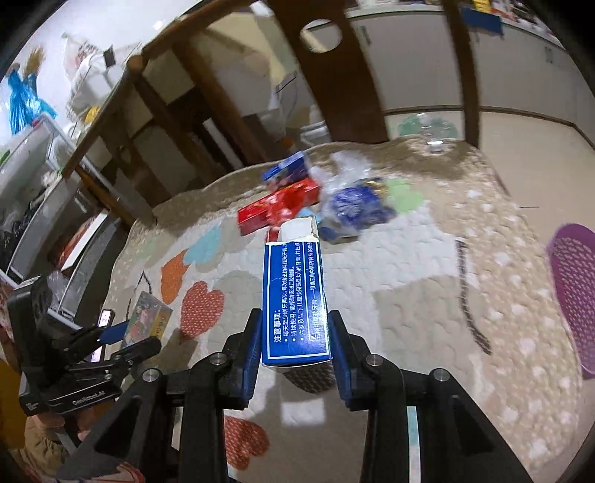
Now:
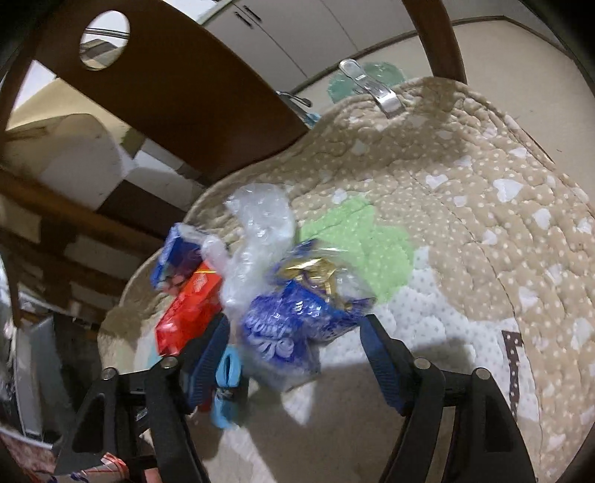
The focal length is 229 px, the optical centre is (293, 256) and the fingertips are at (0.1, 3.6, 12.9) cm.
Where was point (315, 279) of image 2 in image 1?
[376, 191]
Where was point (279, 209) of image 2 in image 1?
[363, 167]
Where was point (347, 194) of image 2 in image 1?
[397, 177]
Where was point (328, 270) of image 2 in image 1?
[384, 189]
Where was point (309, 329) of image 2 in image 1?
[369, 206]
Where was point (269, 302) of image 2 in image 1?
[354, 189]
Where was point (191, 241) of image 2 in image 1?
[305, 164]
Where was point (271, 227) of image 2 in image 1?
[357, 172]
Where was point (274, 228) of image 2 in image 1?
[359, 173]
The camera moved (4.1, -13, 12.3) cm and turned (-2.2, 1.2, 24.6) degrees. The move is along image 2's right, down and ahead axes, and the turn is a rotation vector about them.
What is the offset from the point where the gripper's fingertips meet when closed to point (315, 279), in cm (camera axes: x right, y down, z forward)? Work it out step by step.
Match in image 1: (376, 191)
Lens distortion: too large to triangulate
Estimated depth: about 11.2 cm
Right of the camera = (x - centre x) * depth / focal length = (315 - 293) * 11.2 / 229 = 1.1 cm
Down from the camera = (y - centre y) * depth / focal length = (279 - 256) * 11.2 / 229 = 1.1 cm
From the fingertips = (right, down, depth) - fingertips = (1.1, 1.1, 11.2) - (0.1, 3.6, 12.9) = (1.0, -2.5, -1.7) cm
Would closing now pinch that exact spot? no
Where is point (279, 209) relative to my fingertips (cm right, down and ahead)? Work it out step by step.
Match in image 1: (363, 167)
Lens distortion: too large to triangulate
Estimated depth: about 16.7 cm
Right of the camera = (x - centre x) * depth / focal length = (279 - 293) * 16.7 / 229 = -1.0 cm
Down from the camera = (y - centre y) * depth / focal length = (209 - 256) * 16.7 / 229 = -3.4 cm
From the fingertips = (right, down, depth) - fingertips = (-1.0, -3.4, 16.7) - (0.1, 3.6, 12.9) = (-1.1, -7.0, 3.8) cm
Would closing now pinch that exact spot? no
